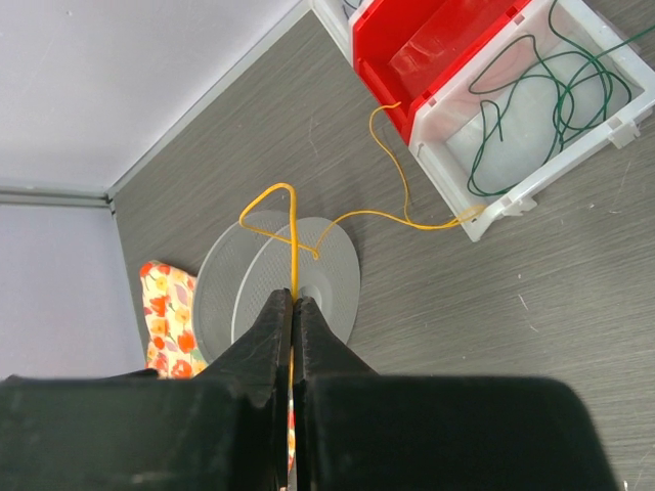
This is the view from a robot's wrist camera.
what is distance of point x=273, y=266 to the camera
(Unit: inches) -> 16.4
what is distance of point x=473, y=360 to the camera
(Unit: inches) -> 18.3
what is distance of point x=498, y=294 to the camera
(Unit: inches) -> 17.7
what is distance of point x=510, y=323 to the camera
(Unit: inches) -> 17.4
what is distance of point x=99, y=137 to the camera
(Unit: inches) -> 30.6
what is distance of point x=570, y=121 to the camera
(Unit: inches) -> 15.8
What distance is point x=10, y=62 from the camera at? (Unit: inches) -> 22.0
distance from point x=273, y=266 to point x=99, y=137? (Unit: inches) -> 21.8
